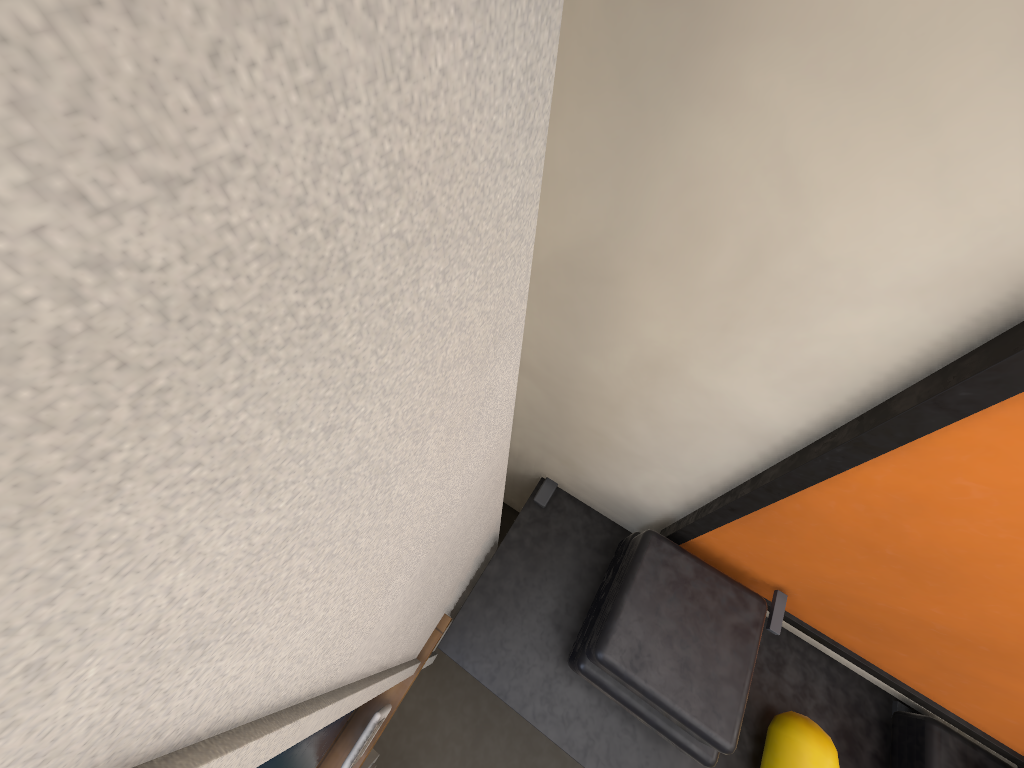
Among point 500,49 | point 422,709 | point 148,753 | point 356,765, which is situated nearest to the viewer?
point 500,49

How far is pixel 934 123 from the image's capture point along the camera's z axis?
0.40 metres

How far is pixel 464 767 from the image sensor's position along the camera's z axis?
5.724 ft

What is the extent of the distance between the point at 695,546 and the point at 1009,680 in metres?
0.69

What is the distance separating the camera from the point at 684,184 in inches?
22.29

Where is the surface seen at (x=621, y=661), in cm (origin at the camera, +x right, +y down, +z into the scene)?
(29.8, 75.4, 104.4)

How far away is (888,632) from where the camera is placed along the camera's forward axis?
1028mm

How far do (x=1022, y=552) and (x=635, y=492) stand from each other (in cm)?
82.2

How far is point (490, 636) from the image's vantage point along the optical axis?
1.39m

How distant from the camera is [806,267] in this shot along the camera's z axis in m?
0.56

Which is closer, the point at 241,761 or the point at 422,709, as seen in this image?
the point at 241,761

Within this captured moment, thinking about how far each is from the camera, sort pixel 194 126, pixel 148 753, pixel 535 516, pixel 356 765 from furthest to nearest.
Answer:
pixel 535 516 > pixel 356 765 > pixel 148 753 > pixel 194 126

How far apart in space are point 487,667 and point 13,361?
1586 millimetres

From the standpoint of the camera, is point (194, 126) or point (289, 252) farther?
point (289, 252)

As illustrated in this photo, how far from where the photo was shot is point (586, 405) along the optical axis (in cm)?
112.3

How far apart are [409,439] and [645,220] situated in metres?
0.53

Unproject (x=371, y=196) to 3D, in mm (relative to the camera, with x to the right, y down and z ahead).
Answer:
(-71, -94, 193)

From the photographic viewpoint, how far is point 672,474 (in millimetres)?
1133

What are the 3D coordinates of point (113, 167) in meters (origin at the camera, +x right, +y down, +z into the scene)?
(-0.114, -0.062, 0.110)

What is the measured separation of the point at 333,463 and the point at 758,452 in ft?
3.01

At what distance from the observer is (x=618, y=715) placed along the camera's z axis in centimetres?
129.2

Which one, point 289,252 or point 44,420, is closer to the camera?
point 44,420

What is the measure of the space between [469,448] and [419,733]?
6.559 ft
